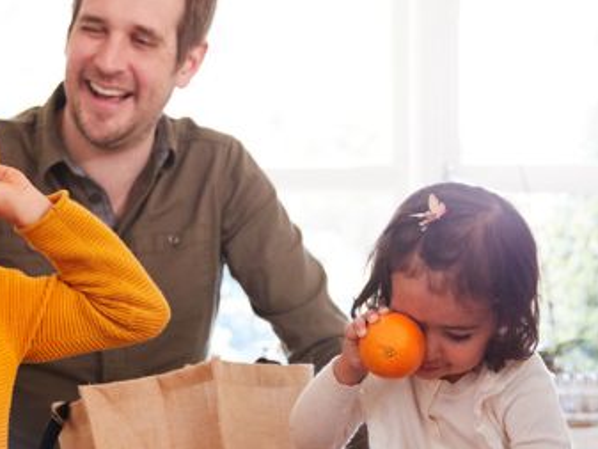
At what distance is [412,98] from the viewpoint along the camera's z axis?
4083mm

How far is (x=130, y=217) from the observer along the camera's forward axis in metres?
2.35

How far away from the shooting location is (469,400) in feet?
6.48

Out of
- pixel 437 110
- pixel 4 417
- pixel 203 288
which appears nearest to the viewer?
pixel 4 417

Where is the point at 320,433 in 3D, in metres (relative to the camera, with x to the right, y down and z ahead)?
(0.02, 0.23, 1.91)

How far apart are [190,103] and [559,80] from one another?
87cm

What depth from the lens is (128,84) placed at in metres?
2.25

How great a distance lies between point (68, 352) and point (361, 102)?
7.41ft

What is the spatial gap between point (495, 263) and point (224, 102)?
2185 millimetres

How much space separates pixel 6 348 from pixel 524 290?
58 centimetres

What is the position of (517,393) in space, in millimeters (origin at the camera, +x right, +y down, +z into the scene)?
(246, 190, 1949)

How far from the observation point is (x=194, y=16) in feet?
7.72

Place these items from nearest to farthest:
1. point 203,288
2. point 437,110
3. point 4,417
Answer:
point 4,417, point 203,288, point 437,110

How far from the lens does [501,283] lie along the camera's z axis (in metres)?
1.94

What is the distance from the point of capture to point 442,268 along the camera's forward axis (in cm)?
195

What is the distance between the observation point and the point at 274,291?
7.81 feet

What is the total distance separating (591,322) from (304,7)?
1007 millimetres

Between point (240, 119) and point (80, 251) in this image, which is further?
point (240, 119)

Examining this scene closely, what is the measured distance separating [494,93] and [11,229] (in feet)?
6.67

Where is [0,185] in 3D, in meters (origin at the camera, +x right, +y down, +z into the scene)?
(-0.32, -0.04, 1.86)

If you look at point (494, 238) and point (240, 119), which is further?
point (240, 119)

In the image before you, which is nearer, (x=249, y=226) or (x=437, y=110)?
(x=249, y=226)

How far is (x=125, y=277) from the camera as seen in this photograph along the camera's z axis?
76.3 inches
